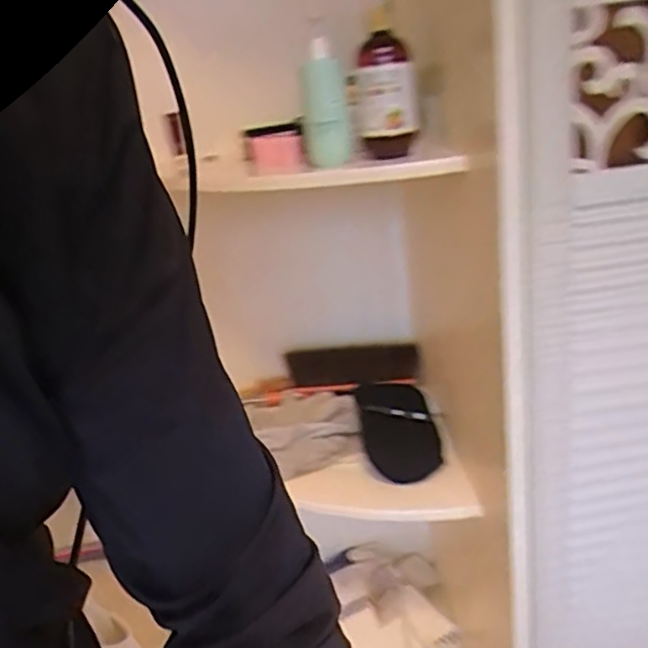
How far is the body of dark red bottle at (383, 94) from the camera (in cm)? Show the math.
Endpoints: (379, 30), (391, 158)
True span ~ 16.6 cm
Span in pixels = sqrt((391 - 379)**2 + (158 - 30)**2) = 129 px
Focal length ~ 650 px
Distance = focal length * true span / span in pixels = 650 * 16.6 / 129 = 83.6 cm
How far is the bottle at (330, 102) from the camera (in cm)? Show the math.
Endpoints: (314, 37), (332, 167)
True span ~ 17.7 cm
Span in pixels = sqrt((332 - 314)**2 + (167 - 37)**2) = 131 px
Distance = focal length * true span / span in pixels = 650 * 17.7 / 131 = 87.8 cm
